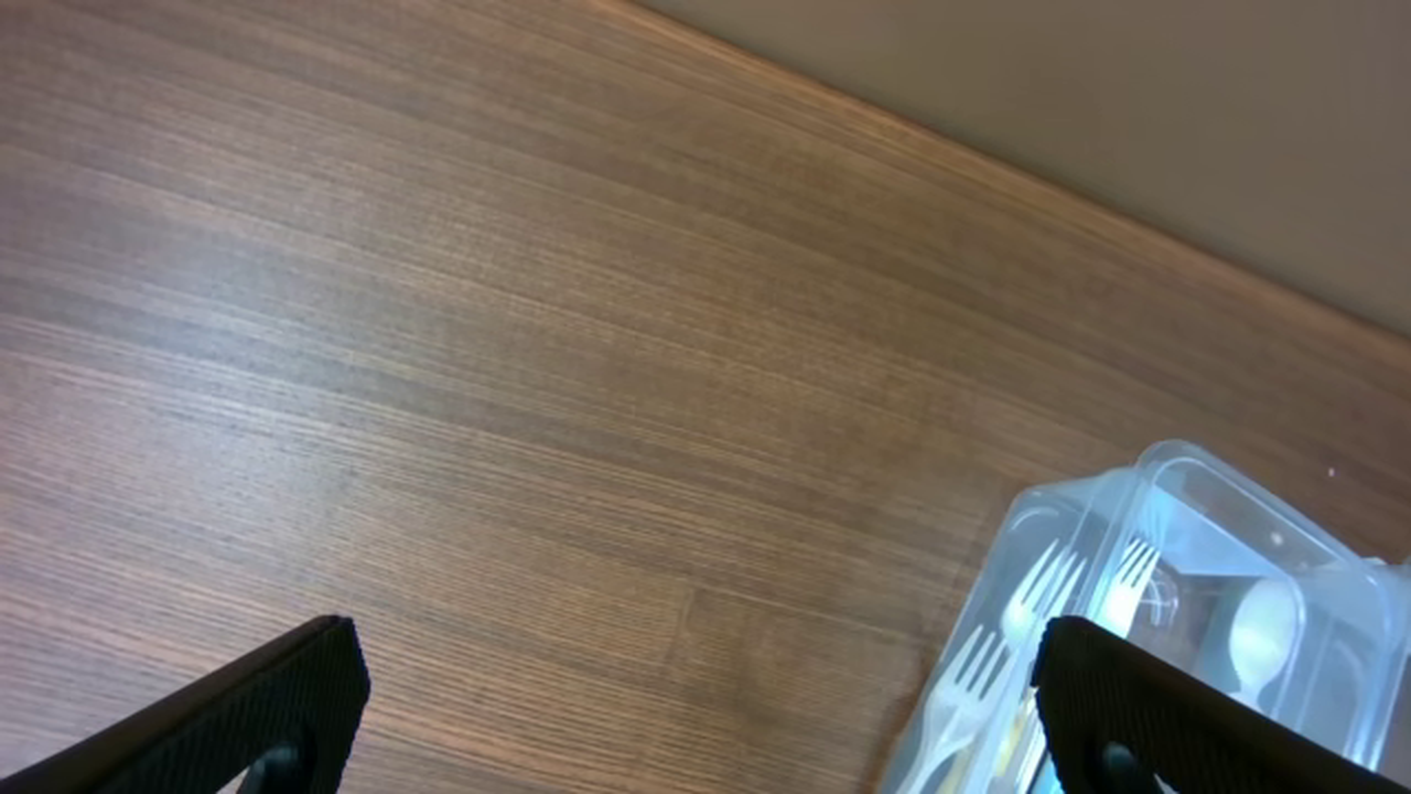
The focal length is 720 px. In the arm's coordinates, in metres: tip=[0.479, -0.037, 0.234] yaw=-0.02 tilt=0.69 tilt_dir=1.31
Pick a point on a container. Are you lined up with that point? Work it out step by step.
Container: pixel (1246, 559)
Going straight down, the gripper lands at: (597, 578)
Offset right in the image ≈ 0.306 m
Offset up in the image ≈ 0.012 m
Image right, in the arm's axes = (cos(yaw), sin(yaw)) = (cos(-0.02), sin(-0.02)) = (1.000, -0.020)
Image up, in the arm's axes = (-sin(yaw), cos(yaw)) = (0.020, 1.000)
Move = offset right × image right + offset up × image up = 0.306 × (1.000, -0.020) + 0.012 × (0.020, 1.000) = (0.306, 0.006) m
Goal = tip + move = (0.479, -0.037) + (0.306, 0.006) = (0.785, -0.031) m
Distance to move = √(0.306² + 0.006²) = 0.306 m
Lined up (within 0.02 m)? 0.306 ≥ 0.02, so no
